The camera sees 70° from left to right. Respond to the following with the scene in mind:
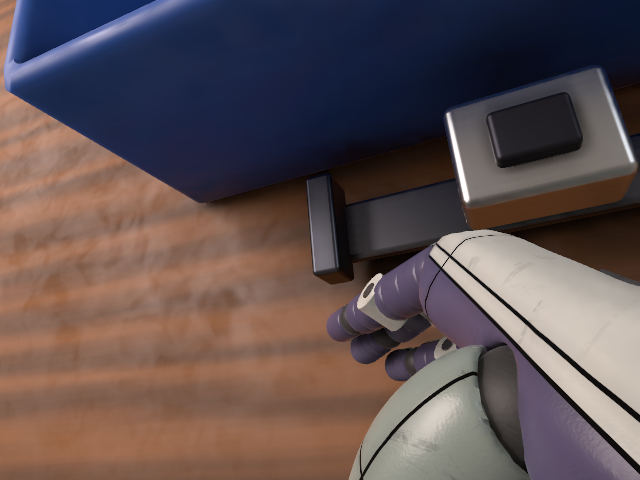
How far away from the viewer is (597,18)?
0.731 ft

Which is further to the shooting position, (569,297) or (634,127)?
(634,127)

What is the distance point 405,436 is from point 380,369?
214 millimetres

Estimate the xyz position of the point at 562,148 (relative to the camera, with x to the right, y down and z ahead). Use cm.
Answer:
(10.2, -3.9, 19.2)

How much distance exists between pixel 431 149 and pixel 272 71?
0.132m

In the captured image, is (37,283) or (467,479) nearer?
(467,479)

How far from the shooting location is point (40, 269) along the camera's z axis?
0.438 metres

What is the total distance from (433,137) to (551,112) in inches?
4.71

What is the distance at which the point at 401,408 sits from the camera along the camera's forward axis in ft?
0.274

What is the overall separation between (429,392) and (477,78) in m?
0.224

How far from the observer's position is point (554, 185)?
7.67 inches

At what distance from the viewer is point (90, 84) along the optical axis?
0.236 m

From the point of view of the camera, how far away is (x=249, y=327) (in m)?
0.332

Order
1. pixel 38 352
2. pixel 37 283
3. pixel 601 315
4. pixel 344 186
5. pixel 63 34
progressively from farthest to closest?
pixel 37 283 → pixel 38 352 → pixel 344 186 → pixel 63 34 → pixel 601 315

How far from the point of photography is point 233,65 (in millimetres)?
232

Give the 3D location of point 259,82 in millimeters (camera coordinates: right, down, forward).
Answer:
(-33, -85, 246)

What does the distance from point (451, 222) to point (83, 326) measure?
32.0 cm

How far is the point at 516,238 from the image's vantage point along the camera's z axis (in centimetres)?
11.3

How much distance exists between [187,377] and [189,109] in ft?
0.640

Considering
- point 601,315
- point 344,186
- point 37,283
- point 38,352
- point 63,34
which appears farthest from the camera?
point 37,283

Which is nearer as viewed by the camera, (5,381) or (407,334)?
(407,334)

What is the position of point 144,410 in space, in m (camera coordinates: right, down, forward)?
(-0.133, 0.129, 0.346)

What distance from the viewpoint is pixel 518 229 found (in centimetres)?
26.3
